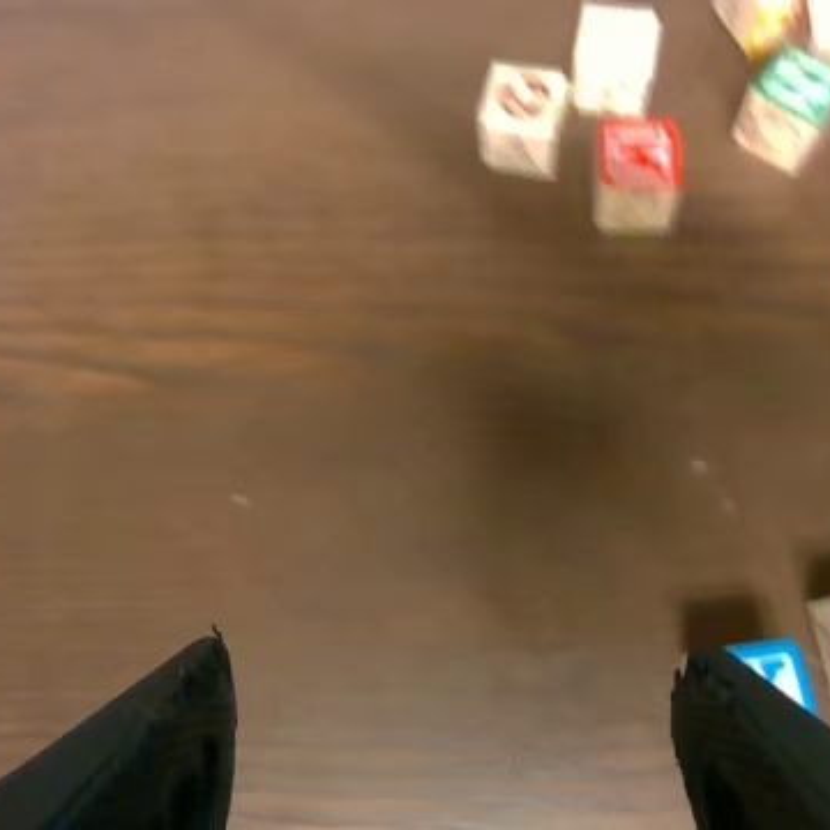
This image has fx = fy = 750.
Check which of the bright blue block at pixel column 775, row 649 and the green-bordered white block at pixel column 796, row 100 is farther from the camera.
1. the green-bordered white block
2. the bright blue block
1

In this image, is the green-bordered white block at pixel column 796, row 100 narrower than 60 mm?
1. Yes
2. No
1

